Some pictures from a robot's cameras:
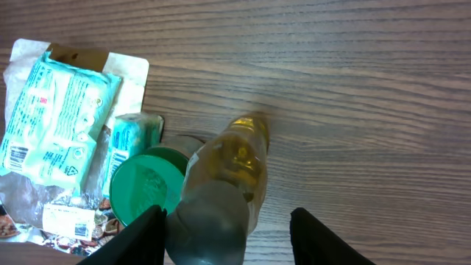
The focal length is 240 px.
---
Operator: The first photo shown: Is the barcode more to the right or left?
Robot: Left
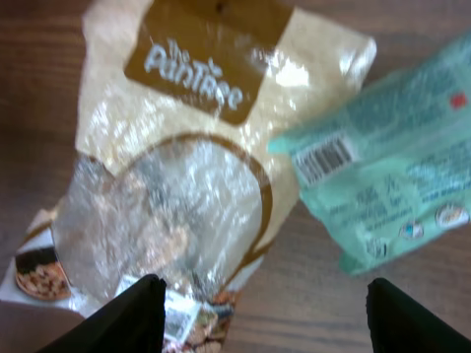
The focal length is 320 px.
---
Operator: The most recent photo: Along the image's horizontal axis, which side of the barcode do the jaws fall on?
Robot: Left
